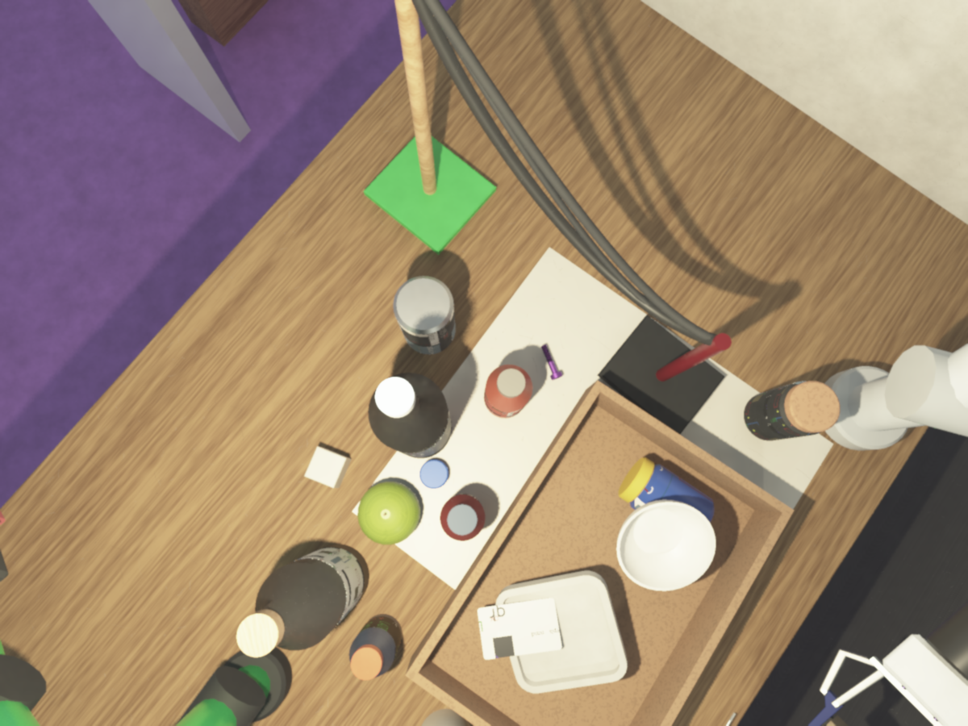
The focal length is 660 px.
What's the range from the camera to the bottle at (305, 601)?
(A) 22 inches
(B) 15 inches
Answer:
(A)
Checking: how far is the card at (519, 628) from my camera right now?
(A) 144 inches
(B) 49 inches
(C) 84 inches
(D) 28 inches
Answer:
(D)
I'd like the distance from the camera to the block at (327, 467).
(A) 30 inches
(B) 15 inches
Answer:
(A)
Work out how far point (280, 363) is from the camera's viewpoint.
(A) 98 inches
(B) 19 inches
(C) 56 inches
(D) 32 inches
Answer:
(D)
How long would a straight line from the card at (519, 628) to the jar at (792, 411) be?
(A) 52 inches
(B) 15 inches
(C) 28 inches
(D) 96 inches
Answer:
(B)
